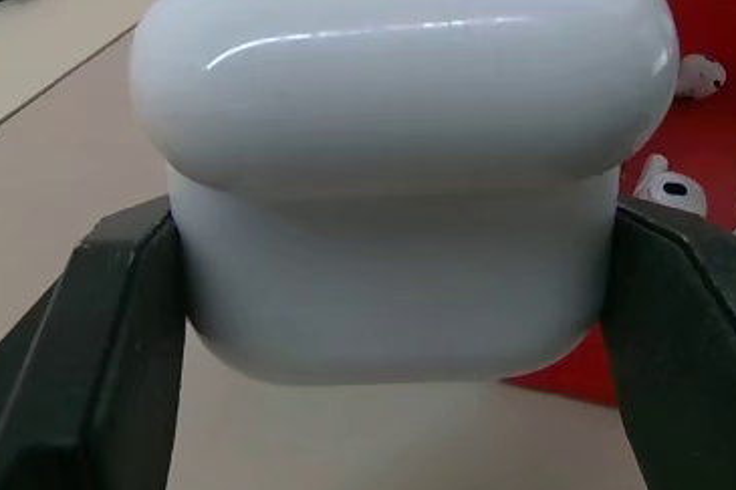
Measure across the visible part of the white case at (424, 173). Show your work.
True size: about 4.7 cm
Edge pixels: (169, 186), (622, 164)
Apparent size = sqrt((622 - 169)^2 + (186 - 164)^2) = 454 px
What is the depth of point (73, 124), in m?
0.343
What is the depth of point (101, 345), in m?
0.067
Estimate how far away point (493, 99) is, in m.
0.072
